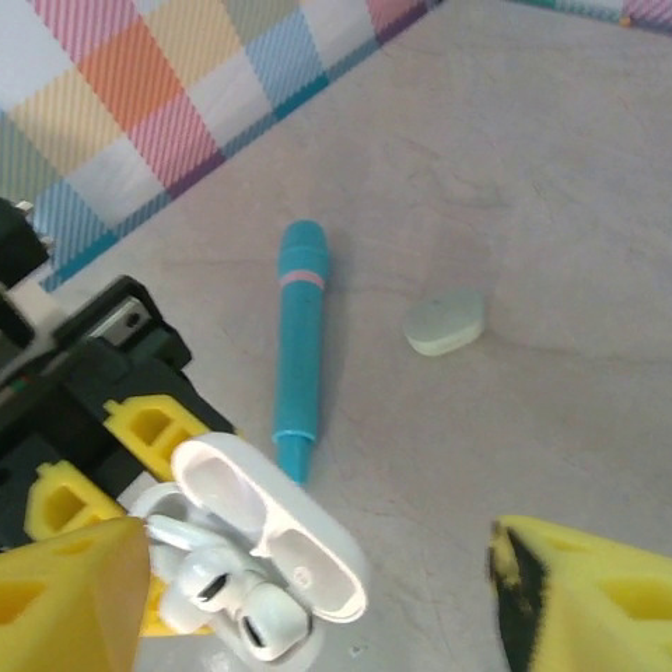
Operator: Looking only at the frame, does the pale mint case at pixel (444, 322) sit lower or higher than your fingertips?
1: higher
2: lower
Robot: 1: higher
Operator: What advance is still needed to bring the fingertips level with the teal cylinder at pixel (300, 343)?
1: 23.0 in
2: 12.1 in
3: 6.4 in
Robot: 2: 12.1 in
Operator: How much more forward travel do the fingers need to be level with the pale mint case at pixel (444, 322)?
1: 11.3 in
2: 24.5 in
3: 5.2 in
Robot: 1: 11.3 in
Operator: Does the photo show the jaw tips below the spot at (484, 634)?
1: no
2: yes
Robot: 1: no
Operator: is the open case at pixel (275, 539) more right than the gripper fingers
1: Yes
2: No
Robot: 2: No
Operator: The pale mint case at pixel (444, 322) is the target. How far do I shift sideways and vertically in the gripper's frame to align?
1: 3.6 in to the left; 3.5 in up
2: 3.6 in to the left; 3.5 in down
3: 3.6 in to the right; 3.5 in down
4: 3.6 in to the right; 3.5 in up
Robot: 3: 3.6 in to the right; 3.5 in down
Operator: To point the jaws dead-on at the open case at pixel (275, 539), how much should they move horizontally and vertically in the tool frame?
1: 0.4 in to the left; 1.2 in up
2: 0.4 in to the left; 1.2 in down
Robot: 2: 0.4 in to the left; 1.2 in down
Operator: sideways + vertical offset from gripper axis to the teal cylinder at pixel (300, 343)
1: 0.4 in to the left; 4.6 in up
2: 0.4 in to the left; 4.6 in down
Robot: 2: 0.4 in to the left; 4.6 in down
